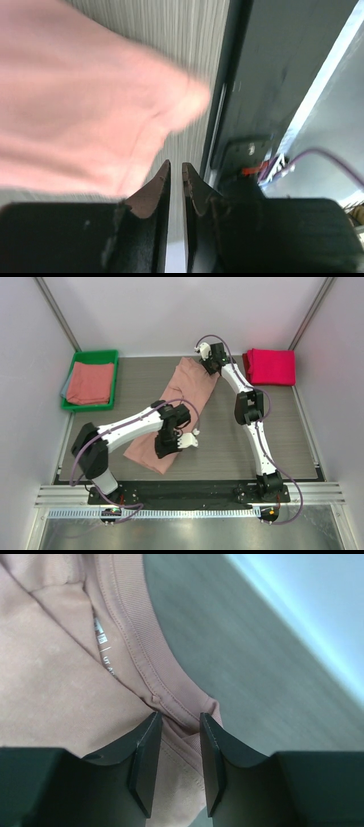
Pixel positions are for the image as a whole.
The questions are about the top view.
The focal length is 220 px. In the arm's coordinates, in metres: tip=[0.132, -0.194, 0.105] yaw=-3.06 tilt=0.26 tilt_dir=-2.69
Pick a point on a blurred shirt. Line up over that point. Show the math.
Blurred shirt: pixel (74, 102)
Spot straight below the gripper: (154, 88)
Error right in the image: about -0.073 m
Error up in the image: about -0.003 m
Image right, in the arm's axes = (cos(yaw), sin(yaw)) = (cos(-3.06), sin(-3.06)) = (-0.997, -0.082)
Image up, in the arm's axes = (-sin(yaw), cos(yaw)) = (0.082, -0.997)
Move = error right * image right + error up * image up = -0.073 * (-0.997, -0.082) + (-0.003) * (0.082, -0.997) = (0.073, 0.009) m
Target = tip + move = (0.132, -0.194) + (0.073, 0.009) = (0.205, -0.185) m
Length of the move = sqrt(0.073^2 + 0.009^2) = 0.074 m
Already lined up (within 0.02 m)? 0.074 >= 0.02, so no
